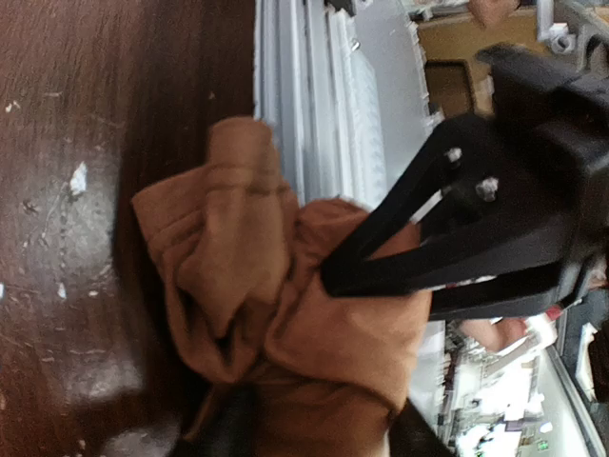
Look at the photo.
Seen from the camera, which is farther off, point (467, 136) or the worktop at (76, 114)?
point (467, 136)
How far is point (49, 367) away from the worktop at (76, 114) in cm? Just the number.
5.6
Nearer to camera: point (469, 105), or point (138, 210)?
point (138, 210)
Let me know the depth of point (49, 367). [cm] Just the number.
4.7
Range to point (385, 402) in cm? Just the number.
7.5
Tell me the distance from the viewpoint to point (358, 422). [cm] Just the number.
7.2
